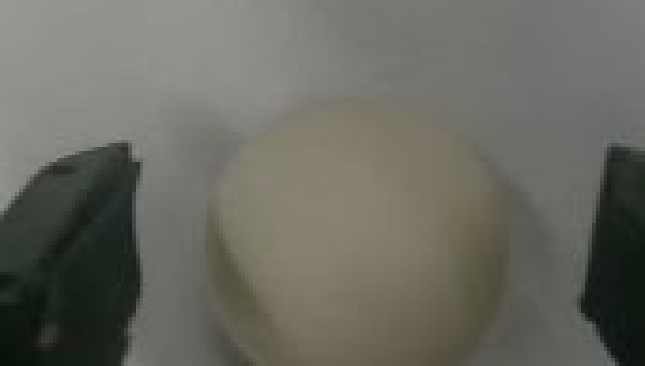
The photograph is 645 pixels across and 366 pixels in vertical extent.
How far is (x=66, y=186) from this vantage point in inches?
3.38

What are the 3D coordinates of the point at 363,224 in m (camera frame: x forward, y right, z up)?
(0.095, 0.005, -0.005)

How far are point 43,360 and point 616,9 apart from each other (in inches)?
4.33

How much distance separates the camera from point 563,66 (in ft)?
0.447

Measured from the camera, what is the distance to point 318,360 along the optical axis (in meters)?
0.098

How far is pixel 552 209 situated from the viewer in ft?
0.439

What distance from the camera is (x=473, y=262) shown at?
96 mm

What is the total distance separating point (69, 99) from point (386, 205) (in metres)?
0.063

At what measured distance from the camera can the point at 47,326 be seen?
0.220 feet

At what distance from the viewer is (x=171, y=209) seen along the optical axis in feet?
0.428

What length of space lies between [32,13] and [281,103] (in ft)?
0.144

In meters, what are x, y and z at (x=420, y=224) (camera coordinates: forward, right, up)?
(0.094, 0.011, -0.005)

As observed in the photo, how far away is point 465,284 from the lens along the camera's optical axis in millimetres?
96

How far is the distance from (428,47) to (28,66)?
2.58 inches

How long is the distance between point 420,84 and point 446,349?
5.1 cm

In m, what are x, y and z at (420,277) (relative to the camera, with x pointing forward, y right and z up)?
(0.094, 0.011, -0.011)

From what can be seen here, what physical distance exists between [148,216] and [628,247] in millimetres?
73

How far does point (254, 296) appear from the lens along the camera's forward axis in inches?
3.91
